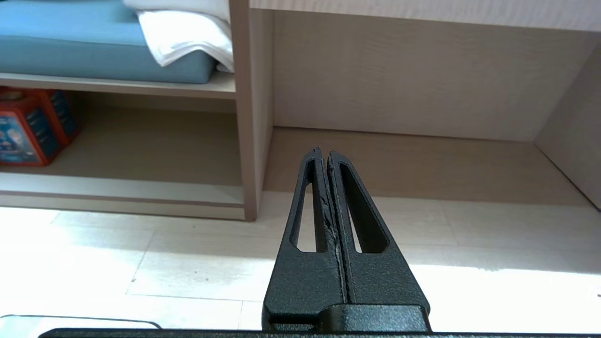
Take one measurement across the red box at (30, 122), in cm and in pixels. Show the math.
True size ≈ 21.0 cm
Edges: (30, 96), (30, 165)
Size in pixels = 165 − 96 = 69 px
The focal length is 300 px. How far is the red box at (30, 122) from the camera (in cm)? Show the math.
Depth = focal length × true size ÷ size in pixels = 300 × 21.0 ÷ 69 = 91.3 cm
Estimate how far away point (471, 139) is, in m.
1.31
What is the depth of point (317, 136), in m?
1.26
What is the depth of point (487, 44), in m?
1.06
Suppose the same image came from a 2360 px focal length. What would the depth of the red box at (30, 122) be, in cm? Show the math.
Depth = focal length × true size ÷ size in pixels = 2360 × 21.0 ÷ 69 = 718.3 cm
